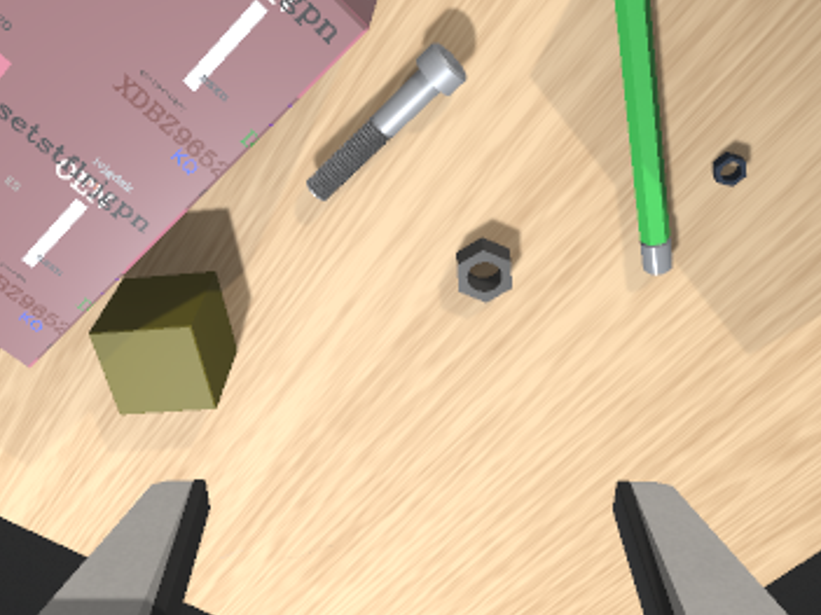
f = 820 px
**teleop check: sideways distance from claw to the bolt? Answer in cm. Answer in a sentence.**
The lateral move that lines the hand up with the bolt is 0.6 centimeters left.

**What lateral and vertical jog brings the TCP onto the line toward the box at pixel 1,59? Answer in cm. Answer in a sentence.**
For the TCP to aim directly at the box at pixel 1,59, the required in-plane correction is 9.5 centimeters left and 4.2 centimeters up.

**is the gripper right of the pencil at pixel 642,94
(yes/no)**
No

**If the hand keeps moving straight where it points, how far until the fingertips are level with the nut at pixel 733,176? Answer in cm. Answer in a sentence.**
The along-axis distance from the fingertips to the nut at pixel 733,176 works out to 16.8 centimeters.

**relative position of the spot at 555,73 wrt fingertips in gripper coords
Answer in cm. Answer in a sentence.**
The end effector reaches the spot at 555,73 with its fingertips after moving 4.7 centimeters right, 1.9 centimeters up and 17.2 centimeters forward.

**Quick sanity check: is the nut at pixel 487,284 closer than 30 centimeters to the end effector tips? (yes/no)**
Yes

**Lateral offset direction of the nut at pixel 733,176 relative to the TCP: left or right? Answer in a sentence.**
With the gripper as reference, the nut at pixel 733,176 sits to the right.

